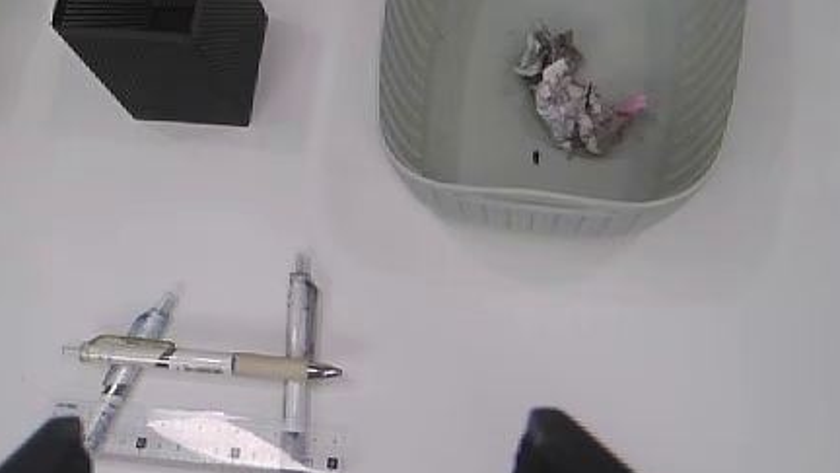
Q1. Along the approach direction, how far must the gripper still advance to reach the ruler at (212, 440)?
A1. 30.4cm

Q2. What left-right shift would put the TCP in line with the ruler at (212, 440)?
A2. Left by 3.8cm

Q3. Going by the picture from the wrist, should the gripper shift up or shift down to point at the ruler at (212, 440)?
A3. Down

